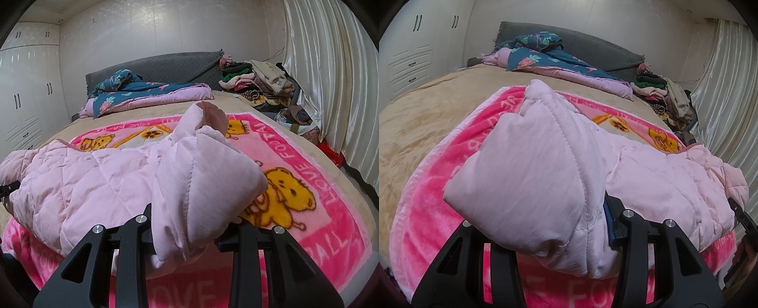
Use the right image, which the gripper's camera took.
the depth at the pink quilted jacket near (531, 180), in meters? 0.064 m
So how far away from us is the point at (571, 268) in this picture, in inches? 2.5 in
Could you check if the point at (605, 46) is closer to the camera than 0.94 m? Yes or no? no
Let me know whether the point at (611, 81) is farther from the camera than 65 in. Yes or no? no
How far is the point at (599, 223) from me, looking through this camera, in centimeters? 7.4 cm
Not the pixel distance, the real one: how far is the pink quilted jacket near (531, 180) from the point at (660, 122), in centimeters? 118.9 cm
